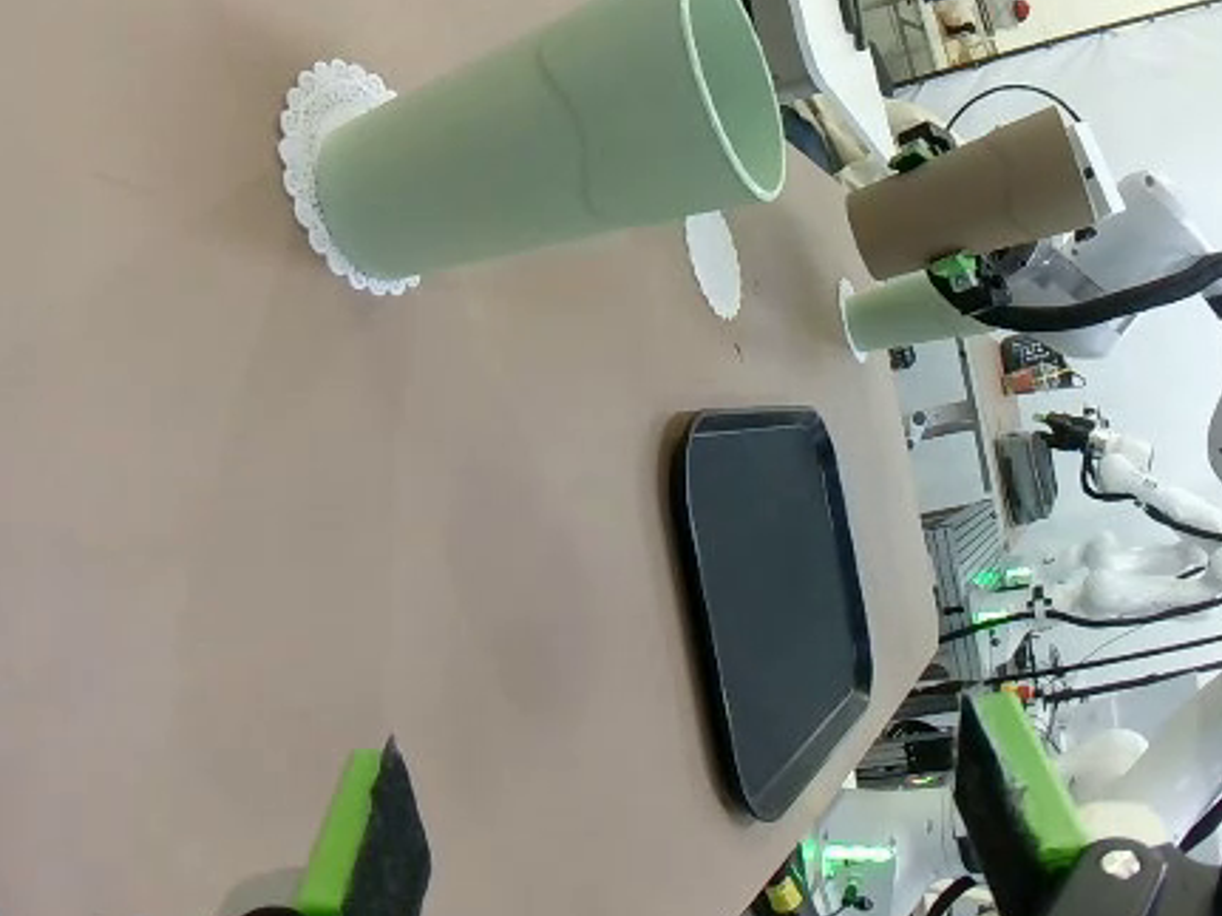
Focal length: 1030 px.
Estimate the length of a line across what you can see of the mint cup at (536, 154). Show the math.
Actual size ≈ 17.5 cm
Edges: (328, 238), (767, 62)
Size in pixels = √((767 - 328)² + (238 - 62)²) = 473 px
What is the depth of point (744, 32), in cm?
36.2
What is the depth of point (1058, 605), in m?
2.490
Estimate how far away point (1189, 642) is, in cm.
259.5
